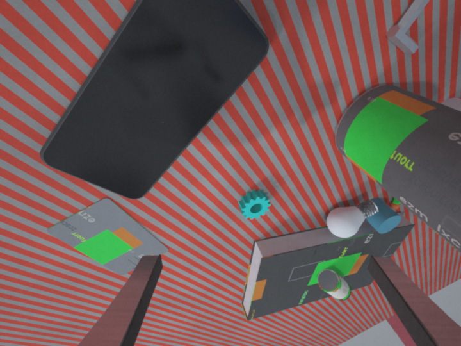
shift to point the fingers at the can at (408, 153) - 3.7 inches right; 0.7 inches up.
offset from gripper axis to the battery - 4.2 inches right; 6.7 inches down.
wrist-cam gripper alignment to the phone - 2.3 inches left; 2.1 inches up.
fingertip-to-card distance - 6.4 inches.
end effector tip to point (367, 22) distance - 6.6 inches.
